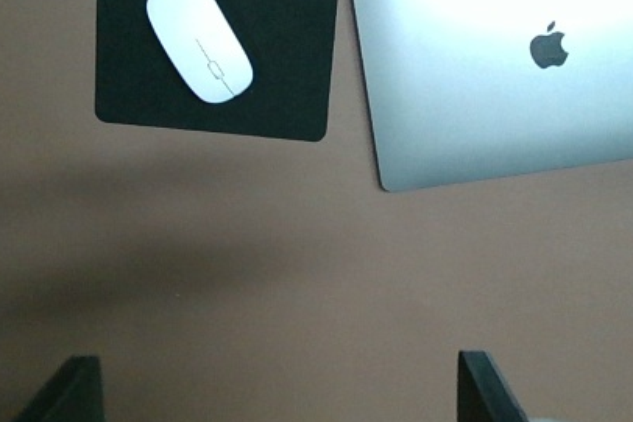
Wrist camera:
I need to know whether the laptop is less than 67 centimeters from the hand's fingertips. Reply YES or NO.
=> YES
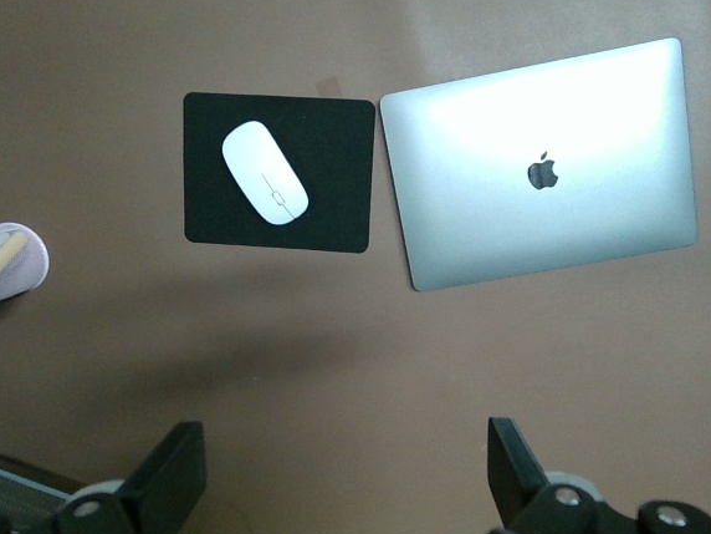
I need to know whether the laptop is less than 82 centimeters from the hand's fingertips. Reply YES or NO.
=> YES
